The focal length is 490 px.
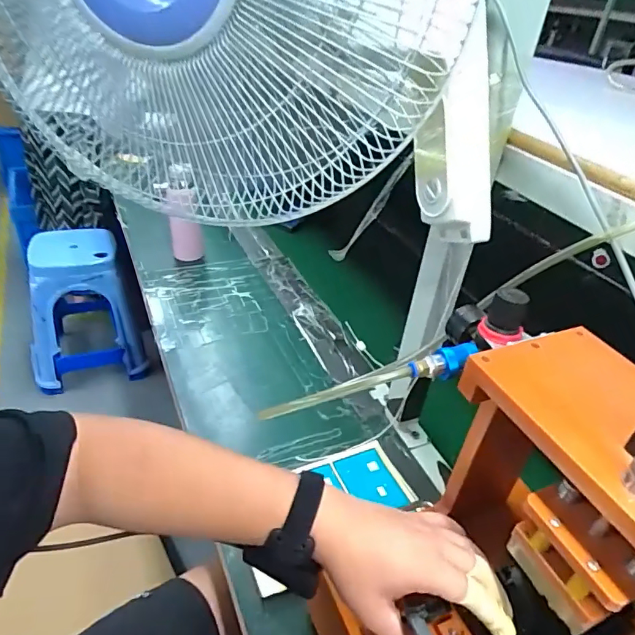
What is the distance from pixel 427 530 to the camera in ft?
1.275

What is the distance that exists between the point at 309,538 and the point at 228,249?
38.35 inches

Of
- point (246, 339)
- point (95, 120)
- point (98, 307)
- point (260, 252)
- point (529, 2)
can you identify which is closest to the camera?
point (95, 120)

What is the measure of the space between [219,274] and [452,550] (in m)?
0.851

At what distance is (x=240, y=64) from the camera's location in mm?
332

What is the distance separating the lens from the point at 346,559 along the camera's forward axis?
0.371m

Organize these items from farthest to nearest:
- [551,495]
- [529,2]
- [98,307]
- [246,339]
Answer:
[98,307]
[246,339]
[529,2]
[551,495]

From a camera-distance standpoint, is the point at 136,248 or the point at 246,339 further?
the point at 136,248

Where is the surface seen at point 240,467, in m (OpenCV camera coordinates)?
(-0.066, 0.129, 0.417)

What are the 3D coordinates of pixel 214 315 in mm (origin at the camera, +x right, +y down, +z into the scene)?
(-212, -4, 1001)

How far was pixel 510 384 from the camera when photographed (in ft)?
1.134

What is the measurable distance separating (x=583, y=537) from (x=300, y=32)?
37.5cm

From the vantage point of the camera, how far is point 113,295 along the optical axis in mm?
1677

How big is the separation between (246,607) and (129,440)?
266mm

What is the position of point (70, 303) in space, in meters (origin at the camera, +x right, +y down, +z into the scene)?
(-1.018, -0.057, 2.003)

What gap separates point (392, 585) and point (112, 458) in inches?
9.71

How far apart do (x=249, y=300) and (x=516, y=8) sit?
730 millimetres

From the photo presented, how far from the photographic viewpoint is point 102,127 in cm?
41.4

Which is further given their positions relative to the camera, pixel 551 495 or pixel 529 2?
pixel 529 2

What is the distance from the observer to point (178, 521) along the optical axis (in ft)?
1.361

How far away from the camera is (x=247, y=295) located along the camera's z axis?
42.02 inches

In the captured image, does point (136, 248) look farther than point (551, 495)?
Yes

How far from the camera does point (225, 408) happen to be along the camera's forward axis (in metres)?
0.788
